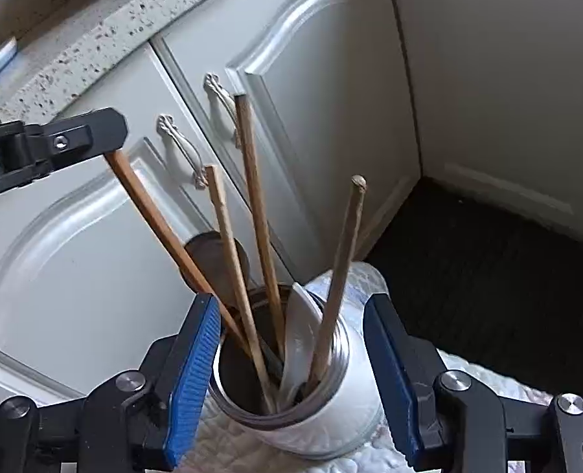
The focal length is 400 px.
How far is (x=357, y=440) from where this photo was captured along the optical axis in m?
0.264

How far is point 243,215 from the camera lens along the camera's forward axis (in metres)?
0.546

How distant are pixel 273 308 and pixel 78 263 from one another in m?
0.259

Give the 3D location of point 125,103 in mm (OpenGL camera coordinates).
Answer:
(-162, 127, -352)

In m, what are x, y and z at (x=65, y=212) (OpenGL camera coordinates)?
(-0.224, 0.020, -0.353)

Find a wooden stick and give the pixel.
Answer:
(339, 262)

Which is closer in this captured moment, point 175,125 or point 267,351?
point 267,351

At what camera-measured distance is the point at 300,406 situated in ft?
0.644

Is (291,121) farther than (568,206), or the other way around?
(568,206)

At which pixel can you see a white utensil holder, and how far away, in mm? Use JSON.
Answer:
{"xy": [346, 411], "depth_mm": 218}

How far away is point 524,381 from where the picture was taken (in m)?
0.667

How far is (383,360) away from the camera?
98 millimetres

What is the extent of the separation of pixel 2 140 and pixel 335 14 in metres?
0.554

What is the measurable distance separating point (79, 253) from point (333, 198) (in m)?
0.451

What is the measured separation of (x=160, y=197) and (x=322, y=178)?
301 millimetres

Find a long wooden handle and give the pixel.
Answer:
[161,226]

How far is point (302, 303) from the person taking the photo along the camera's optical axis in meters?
0.223

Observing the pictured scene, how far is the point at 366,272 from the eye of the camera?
535 millimetres

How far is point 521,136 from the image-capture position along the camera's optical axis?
0.676m

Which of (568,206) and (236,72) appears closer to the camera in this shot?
(236,72)
